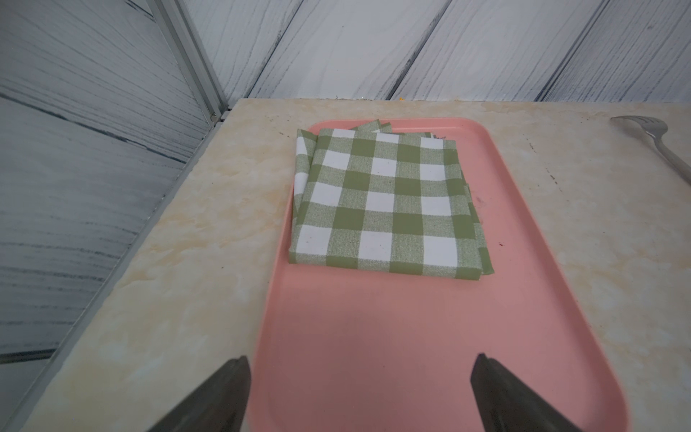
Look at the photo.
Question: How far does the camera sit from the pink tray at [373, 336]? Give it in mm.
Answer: 167 mm

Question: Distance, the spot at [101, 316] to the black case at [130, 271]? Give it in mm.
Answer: Not in frame

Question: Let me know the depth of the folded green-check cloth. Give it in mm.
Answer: 211 mm

